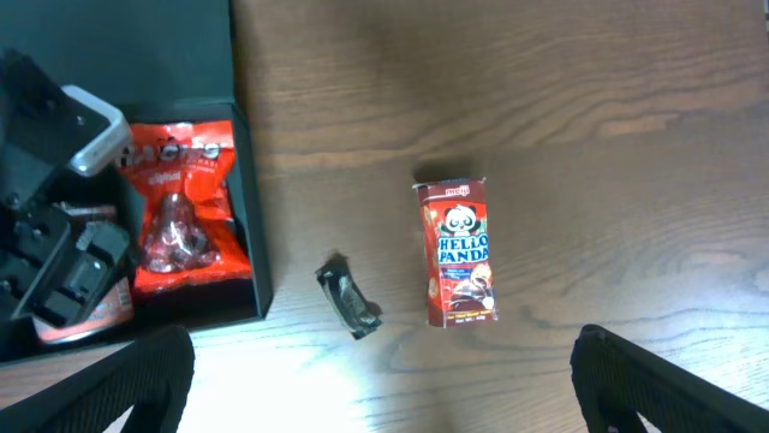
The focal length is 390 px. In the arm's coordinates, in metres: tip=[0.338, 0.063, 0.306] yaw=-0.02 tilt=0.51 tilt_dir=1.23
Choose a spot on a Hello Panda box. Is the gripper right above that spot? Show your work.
Hello Panda box: pixel (452, 199)
Going straight down, the gripper lands at: (329, 264)
Offset right in the picture ≈ 0.116 m
Offset up in the picture ≈ 0.065 m
Picture right, in the arm's axes = (cos(yaw), sin(yaw)) = (cos(-0.02), sin(-0.02)) = (1.000, -0.020)
Picture up, in the arm's axes = (-sin(yaw), cos(yaw)) = (0.020, 1.000)
Move = offset right × picture right + offset up × picture up = 0.116 × (1.000, -0.020) + 0.065 × (0.020, 1.000) = (0.117, 0.063) m
New position = tip + move = (0.338, 0.063) + (0.117, 0.063) = (0.455, 0.126) m
Distance to move = √(0.117² + 0.063²) = 0.133 m
Lined up (within 0.02 m)? 0.133 ≥ 0.02, so no
